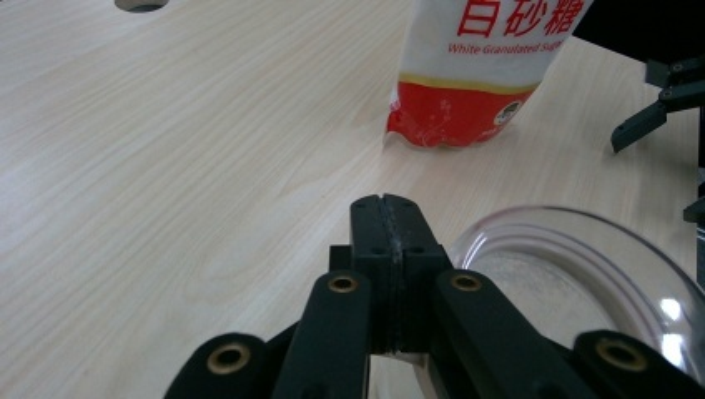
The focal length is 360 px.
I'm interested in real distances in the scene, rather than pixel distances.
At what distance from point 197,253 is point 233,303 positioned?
3.7cm

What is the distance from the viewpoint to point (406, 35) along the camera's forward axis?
206 millimetres

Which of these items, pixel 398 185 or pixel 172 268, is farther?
pixel 398 185

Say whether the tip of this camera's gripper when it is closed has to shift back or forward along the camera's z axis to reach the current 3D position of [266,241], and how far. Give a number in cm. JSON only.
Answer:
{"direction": "forward", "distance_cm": 10.0}

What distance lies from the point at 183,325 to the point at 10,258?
100 mm

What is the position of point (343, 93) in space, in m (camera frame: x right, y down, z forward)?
(-0.008, -0.087, 0.296)

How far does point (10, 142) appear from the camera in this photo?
0.229 m

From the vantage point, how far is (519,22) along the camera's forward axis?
188 millimetres

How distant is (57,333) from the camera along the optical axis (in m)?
0.172

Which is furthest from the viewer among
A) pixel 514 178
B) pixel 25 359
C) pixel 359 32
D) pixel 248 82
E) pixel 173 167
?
pixel 359 32

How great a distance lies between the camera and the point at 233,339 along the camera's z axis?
61 mm

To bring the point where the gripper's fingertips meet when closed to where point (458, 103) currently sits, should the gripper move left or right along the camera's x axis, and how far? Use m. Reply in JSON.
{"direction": "right", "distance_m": 0.057}

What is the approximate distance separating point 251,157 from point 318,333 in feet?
0.668

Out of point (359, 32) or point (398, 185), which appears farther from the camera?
point (359, 32)

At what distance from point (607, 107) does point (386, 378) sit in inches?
12.54

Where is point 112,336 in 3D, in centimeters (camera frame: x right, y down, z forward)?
(-11.7, 6.7, 17.4)

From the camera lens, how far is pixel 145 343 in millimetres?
175

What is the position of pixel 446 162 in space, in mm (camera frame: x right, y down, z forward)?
(70, -28, 268)

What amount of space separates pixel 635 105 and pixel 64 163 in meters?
0.468

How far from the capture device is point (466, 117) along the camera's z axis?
0.777 feet

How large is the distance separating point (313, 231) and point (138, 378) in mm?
113

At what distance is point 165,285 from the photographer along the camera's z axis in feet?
0.629

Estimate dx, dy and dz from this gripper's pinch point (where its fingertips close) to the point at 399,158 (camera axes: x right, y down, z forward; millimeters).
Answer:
(25, -37, 151)

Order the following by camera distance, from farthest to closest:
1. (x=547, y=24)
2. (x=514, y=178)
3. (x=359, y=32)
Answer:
(x=359, y=32), (x=514, y=178), (x=547, y=24)

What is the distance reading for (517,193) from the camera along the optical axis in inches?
10.23

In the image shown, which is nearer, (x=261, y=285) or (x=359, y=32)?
(x=261, y=285)

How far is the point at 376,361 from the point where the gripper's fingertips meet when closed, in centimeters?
10.3
